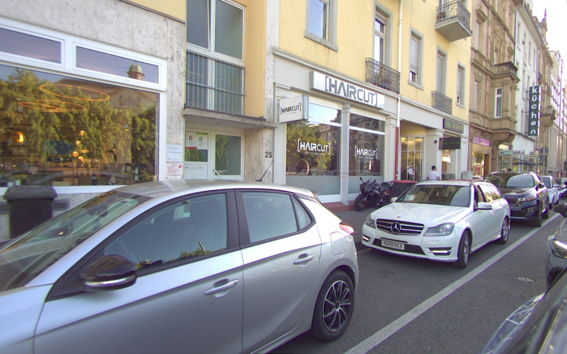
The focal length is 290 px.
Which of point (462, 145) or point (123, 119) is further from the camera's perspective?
point (462, 145)

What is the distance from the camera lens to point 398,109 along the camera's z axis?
12.2 meters

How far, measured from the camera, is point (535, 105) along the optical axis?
28848 millimetres

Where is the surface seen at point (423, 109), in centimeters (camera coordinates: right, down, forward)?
(682, -291, 1389)

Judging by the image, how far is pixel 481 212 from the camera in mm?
5463

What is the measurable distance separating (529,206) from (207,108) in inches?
375

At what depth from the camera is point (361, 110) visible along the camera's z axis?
10888mm

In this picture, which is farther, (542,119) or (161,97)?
(542,119)

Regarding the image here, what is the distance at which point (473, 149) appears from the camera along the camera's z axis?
18.4 m

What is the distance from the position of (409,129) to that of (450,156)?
4.64 metres

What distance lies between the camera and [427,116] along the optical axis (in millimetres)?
14123

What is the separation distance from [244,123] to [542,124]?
42.8 metres

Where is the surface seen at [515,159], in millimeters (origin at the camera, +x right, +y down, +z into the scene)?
(22833, -1310, 28354)

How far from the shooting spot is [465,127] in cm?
1741

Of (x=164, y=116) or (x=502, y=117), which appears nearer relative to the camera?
(x=164, y=116)

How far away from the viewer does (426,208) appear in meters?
5.29

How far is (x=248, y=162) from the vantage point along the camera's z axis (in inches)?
323

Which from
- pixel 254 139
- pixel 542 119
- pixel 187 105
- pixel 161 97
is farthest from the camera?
pixel 542 119

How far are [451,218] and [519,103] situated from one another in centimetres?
3004

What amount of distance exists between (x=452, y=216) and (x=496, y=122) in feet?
69.1

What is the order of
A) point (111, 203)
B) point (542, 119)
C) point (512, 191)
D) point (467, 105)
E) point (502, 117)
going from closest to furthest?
1. point (111, 203)
2. point (512, 191)
3. point (467, 105)
4. point (502, 117)
5. point (542, 119)

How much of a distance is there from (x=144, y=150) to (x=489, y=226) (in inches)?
309

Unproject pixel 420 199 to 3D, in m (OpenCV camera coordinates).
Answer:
(2.87, 0.51, 5.96)
